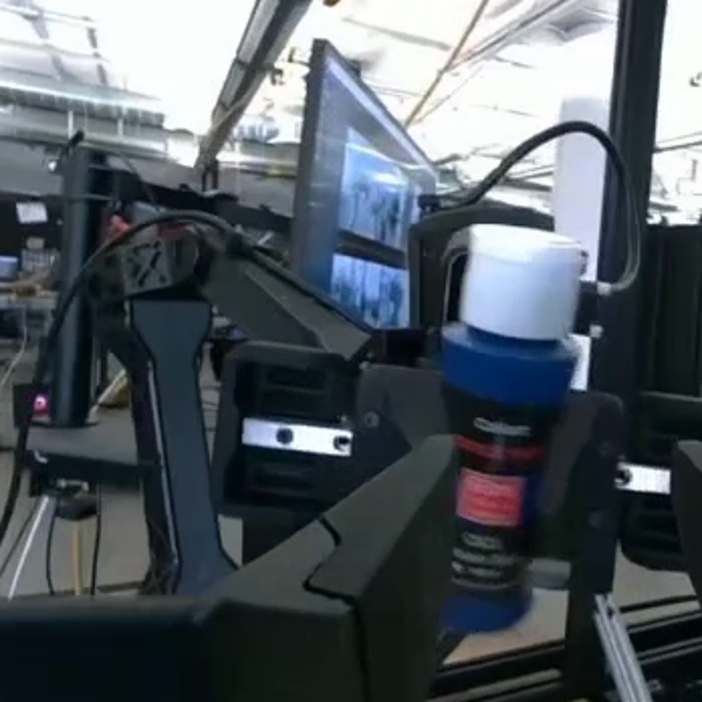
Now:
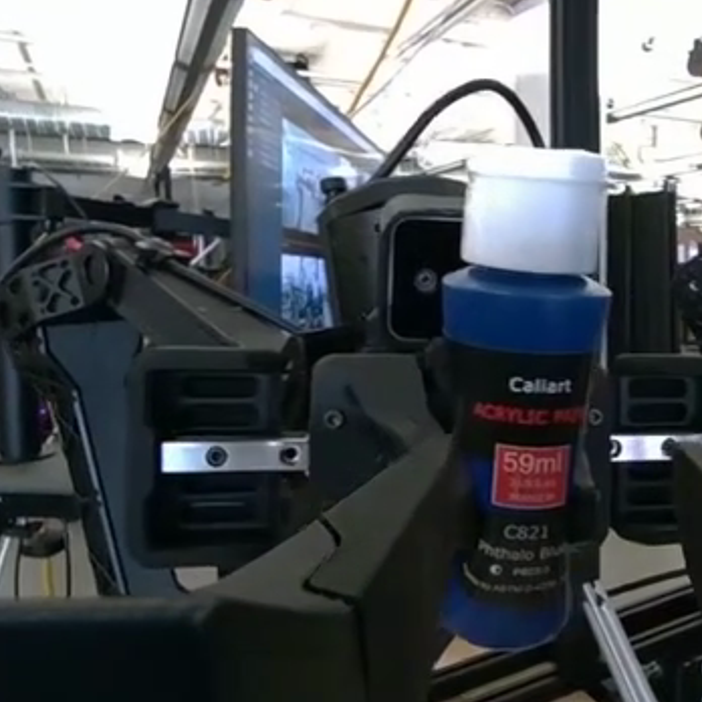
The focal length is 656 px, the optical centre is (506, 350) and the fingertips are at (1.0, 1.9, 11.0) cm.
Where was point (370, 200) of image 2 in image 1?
[457, 216]
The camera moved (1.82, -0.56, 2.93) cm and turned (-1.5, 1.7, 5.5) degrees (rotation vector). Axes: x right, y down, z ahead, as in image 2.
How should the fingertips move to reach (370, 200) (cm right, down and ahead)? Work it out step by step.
In image 1: (457, 216)
Lens distortion: small
With the camera's turn undone = (457, 216) rotated by (1.5, -1.7, -5.5) degrees = (424, 204)
Shift in x = 424 − 370 = 54 px
Pixels from centre = 424 − 506 = -82 px
Depth = (focal length × move right − pixels from centre × move ahead) / shift = (656 × 1.82 − (-82) × 2.93) / 54 = (1193.92 − (-240.26)) / 54 = 1434.18 / 54 = 26.6 cm
Right of the camera = (x − centre x) × depth / focal length = (370 − 506) × 26.6 / 656 = -5.5 cm
Down from the camera = (y − centre y) × depth / focal length = (200 − 350) × 26.6 / 656 = -6.1 cm
Offset = (right, down, depth) − fingertips = (-5.5, -6.1, 26.6) − (1.0, 1.9, 11.0) = (-6.5, -8.0, 15.6) cm
Would closing now pinch that exact spot? no
